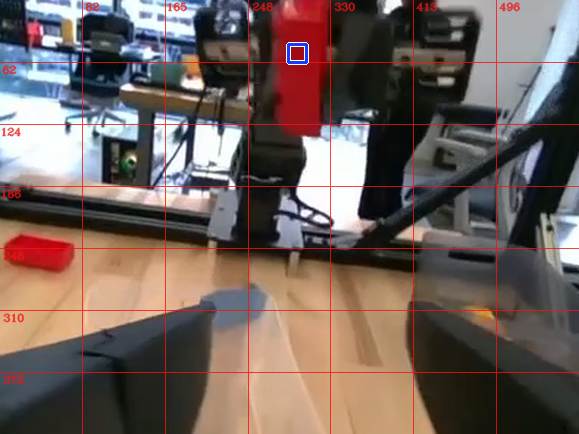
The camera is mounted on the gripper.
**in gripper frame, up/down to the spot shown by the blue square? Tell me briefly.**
Just 6.3cm up.

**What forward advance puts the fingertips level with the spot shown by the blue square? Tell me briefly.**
Around 16.6cm to go.

